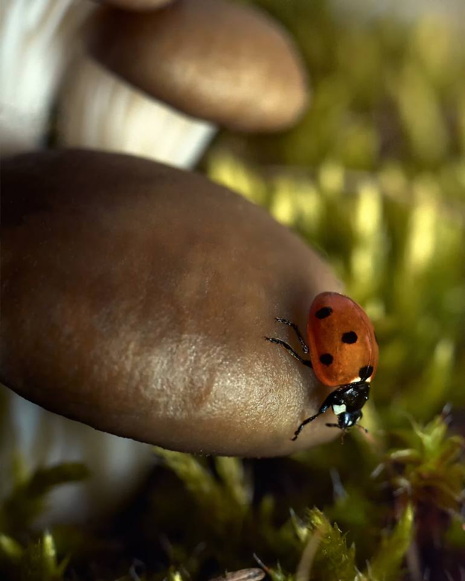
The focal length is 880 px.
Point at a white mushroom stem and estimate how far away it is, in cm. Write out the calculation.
Location: (125, 119)
Edges: (61, 93), (204, 149)
Size in pixels = sqrt((204 - 61)**2 + (149 - 93)**2) = 154 px
True size ~ 1.3 cm
Depth = focal length * true size / size in pixels = 880 * 1.3 / 154 = 7.4 cm
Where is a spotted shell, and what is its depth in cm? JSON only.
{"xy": [340, 340], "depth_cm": 4.9}
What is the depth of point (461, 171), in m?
0.09
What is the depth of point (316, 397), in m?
0.05
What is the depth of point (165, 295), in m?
0.05
